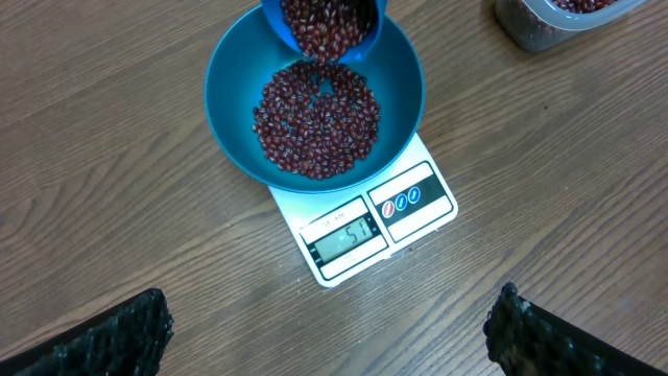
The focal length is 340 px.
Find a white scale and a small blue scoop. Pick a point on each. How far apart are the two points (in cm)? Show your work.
White scale: at (356, 224), depth ≈ 31.8 cm
Small blue scoop: at (356, 55), depth ≈ 26.9 cm
Difference across the image ≈ 13.8 cm
Depth difference = 31.8 − 26.9 = 4.9 cm
Straight-line distance = √(difference across the image² + depth difference²) = √(13.8² + 4.9²) = 14.6 cm
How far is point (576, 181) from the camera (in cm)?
34.7
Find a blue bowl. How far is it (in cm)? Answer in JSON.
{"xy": [252, 53], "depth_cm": 29.6}
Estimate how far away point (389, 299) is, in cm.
32.2
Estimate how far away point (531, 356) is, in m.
0.08
